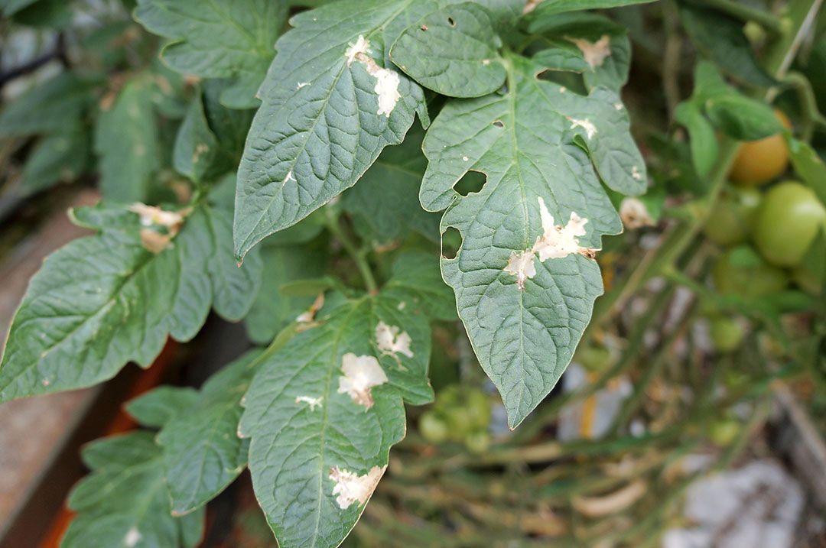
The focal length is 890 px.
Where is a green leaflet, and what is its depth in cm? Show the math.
Position in the image: (509, 220)
Opposite edges: (515, 426), (539, 67)
Span in pixels = √((539 − 515)² + (426 − 67)²) = 360 px
Actual span ≈ 9.3 cm
Depth = focal length × actual span ÷ span in pixels = 890 × 9.3 ÷ 360 = 23.0 cm
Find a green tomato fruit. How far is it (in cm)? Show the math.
Position in the image: (746, 274)
Opposite edges: (713, 267), (787, 283)
Span in pixels = √((787 − 713)² + (283 − 267)²) = 76 px
Actual span ≈ 3.1 cm
Depth = focal length × actual span ÷ span in pixels = 890 × 3.1 ÷ 76 = 36.3 cm
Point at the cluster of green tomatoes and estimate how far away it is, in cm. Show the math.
Position in the image: (458, 417)
Opposite edges: (419, 419), (489, 417)
Span in pixels = √((489 − 419)² + (419 − 417)²) = 70 px
Actual span ≈ 3.5 cm
Depth = focal length × actual span ÷ span in pixels = 890 × 3.5 ÷ 70 = 44.5 cm
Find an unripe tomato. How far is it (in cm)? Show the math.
Position in the image: (762, 158)
Opposite edges: (736, 183), (791, 123)
Span in pixels = √((791 − 736)² + (183 − 123)²) = 81 px
Actual span ≈ 3.1 cm
Depth = focal length × actual span ÷ span in pixels = 890 × 3.1 ÷ 81 = 34.1 cm
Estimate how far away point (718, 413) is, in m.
0.472
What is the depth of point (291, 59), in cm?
23.8
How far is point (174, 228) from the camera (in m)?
0.292
